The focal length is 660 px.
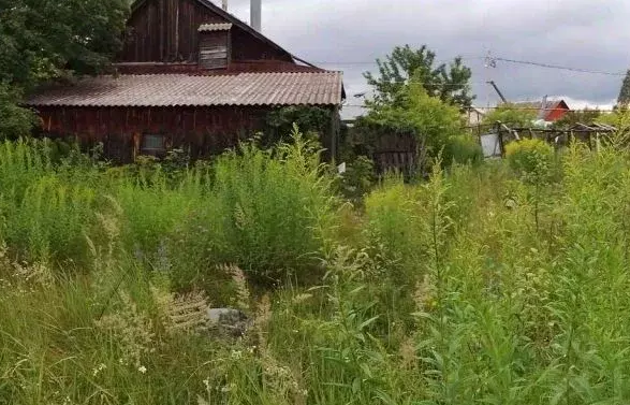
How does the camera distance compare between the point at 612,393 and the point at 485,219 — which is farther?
the point at 485,219

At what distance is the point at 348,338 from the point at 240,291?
4.20 feet

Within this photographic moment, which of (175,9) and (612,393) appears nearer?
(612,393)

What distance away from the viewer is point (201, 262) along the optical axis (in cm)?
507

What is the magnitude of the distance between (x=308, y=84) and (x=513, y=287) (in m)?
18.0

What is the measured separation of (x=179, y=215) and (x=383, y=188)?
185 inches

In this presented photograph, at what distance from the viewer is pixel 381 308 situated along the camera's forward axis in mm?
4174

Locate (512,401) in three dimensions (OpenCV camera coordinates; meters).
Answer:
(0.51, 0.51, 1.74)

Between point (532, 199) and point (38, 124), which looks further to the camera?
point (38, 124)

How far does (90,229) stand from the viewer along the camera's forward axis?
5889 millimetres

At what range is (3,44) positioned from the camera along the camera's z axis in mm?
17075

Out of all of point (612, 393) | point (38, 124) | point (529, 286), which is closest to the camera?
point (612, 393)

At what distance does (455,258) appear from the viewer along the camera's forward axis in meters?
2.26

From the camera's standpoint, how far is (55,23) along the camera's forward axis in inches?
763

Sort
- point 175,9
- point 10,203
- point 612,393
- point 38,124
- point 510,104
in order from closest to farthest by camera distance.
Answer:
point 612,393, point 10,203, point 38,124, point 175,9, point 510,104

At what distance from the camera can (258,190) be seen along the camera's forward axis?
534 centimetres

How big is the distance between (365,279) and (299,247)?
24.8 inches

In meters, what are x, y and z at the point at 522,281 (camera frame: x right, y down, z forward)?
(0.68, 0.26, 2.18)

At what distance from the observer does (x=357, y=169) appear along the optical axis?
610 inches

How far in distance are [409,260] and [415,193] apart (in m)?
1.28

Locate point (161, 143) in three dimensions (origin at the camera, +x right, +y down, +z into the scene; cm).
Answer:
(-431, -168, 1857)

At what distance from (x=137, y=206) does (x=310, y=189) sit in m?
2.26

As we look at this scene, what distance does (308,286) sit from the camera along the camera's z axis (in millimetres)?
4807
